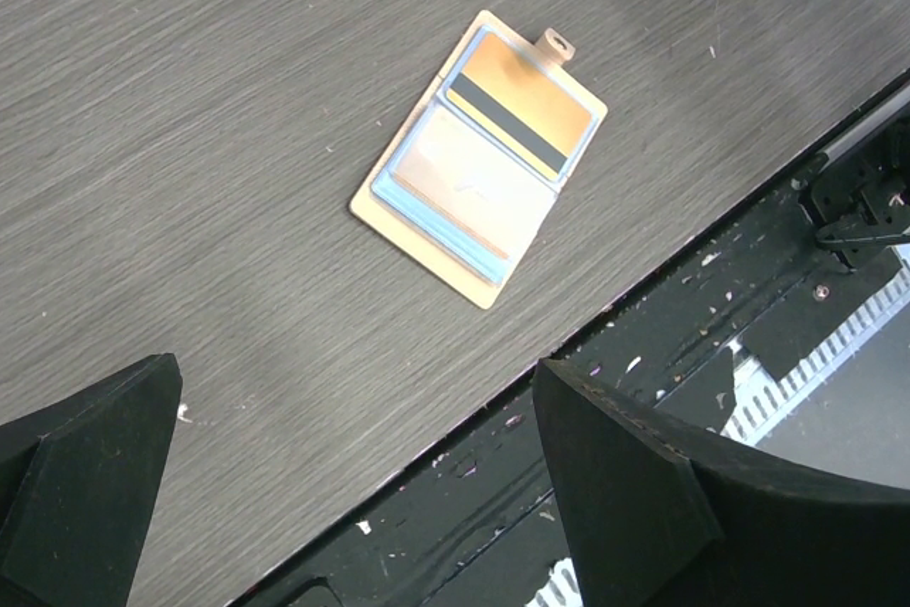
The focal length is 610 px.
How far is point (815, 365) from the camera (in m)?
0.42
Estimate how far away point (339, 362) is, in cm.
34.3
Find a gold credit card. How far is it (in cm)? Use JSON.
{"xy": [518, 104], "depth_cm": 37.2}
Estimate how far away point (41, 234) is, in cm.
31.1
